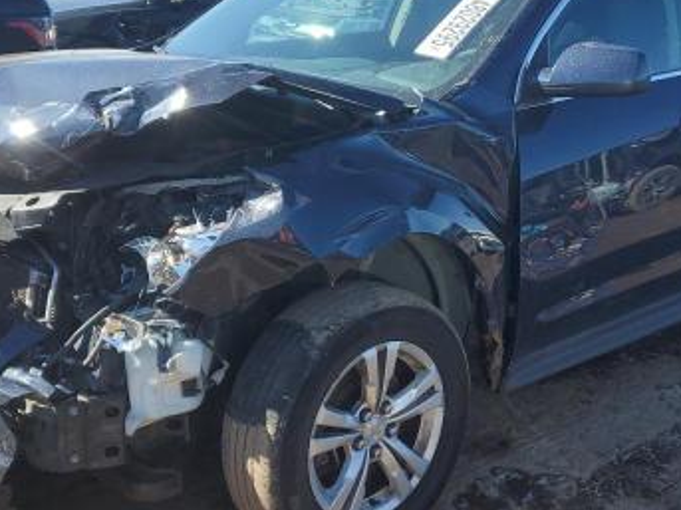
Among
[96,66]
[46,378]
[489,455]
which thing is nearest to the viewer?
[46,378]

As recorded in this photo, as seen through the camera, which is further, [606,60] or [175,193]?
[606,60]

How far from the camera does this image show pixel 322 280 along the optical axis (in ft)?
9.62

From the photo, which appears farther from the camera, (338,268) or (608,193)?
(608,193)

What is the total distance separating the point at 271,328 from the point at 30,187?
0.72m

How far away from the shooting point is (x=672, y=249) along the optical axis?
4020 millimetres

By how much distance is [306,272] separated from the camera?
2854mm

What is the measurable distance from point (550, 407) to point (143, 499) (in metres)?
1.91

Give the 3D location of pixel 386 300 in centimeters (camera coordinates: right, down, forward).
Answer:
(13, 13, 290)

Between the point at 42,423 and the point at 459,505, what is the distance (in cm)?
148

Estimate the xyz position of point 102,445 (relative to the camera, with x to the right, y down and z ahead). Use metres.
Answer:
(-0.58, 0.47, 2.54)

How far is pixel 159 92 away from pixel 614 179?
5.59 feet

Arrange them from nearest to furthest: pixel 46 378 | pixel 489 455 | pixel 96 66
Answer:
pixel 46 378
pixel 96 66
pixel 489 455

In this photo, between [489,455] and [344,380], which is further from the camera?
[489,455]

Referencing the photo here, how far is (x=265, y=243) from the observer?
268 cm

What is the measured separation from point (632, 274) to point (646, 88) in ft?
2.61

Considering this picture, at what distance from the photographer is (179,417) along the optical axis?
2.68m

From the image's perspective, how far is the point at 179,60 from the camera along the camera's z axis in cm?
313

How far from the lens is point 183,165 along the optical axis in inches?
109

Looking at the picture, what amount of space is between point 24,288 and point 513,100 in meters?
1.65

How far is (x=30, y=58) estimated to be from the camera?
3.37 m

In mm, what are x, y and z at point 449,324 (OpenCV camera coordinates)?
(333, 212, 3119)

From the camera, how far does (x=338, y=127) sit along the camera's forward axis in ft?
9.83
